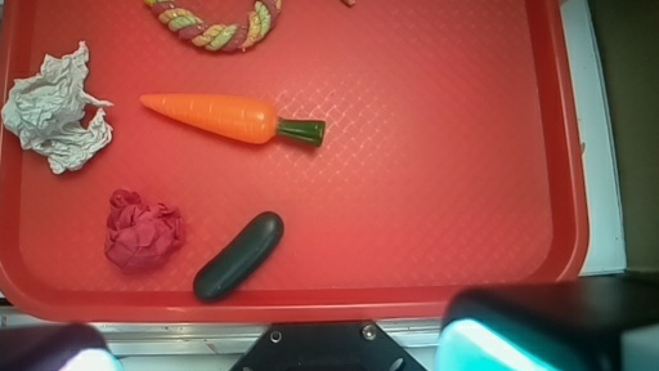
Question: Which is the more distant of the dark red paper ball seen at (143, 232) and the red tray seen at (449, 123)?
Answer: The red tray.

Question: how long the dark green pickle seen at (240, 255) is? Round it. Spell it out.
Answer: Seven centimetres.

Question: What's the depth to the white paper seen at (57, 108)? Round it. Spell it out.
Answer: Twenty-six centimetres.

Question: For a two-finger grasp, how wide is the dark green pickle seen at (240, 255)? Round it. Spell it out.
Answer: Two centimetres.

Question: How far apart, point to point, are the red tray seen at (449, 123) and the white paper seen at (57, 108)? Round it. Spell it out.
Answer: Twenty-six centimetres.

